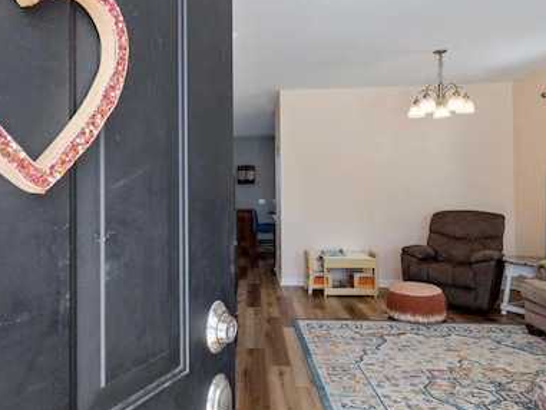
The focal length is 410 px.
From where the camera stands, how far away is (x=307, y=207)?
17.7ft

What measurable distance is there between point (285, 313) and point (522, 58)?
137 inches

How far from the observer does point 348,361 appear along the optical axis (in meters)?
3.07

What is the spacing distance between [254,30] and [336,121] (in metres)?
2.33

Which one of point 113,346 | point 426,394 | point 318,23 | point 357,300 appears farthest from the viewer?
point 357,300

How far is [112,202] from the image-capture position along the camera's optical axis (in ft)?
1.42

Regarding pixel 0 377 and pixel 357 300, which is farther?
pixel 357 300

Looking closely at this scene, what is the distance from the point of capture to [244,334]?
3536 millimetres

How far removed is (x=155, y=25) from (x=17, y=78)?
0.73 ft

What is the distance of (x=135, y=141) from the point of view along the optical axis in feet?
1.52

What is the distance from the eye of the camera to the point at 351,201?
5.40m

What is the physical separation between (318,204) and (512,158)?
7.77ft

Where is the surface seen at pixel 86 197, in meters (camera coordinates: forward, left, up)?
(0.40, 0.19, 0.01)

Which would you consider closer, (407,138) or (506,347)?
(506,347)

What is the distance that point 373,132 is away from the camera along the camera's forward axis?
5.37m

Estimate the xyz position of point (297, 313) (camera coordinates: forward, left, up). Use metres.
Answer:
(4.25, -0.21, -1.09)

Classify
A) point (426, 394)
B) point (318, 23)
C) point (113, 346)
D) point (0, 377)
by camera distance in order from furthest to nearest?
1. point (318, 23)
2. point (426, 394)
3. point (113, 346)
4. point (0, 377)

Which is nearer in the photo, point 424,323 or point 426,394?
point 426,394

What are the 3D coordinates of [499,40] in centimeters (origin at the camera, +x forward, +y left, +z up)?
(384, -196, 146)

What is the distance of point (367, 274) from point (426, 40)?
261 cm

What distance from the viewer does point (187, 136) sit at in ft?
1.83

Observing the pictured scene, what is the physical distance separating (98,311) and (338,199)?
5071 millimetres

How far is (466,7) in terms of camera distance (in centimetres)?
311
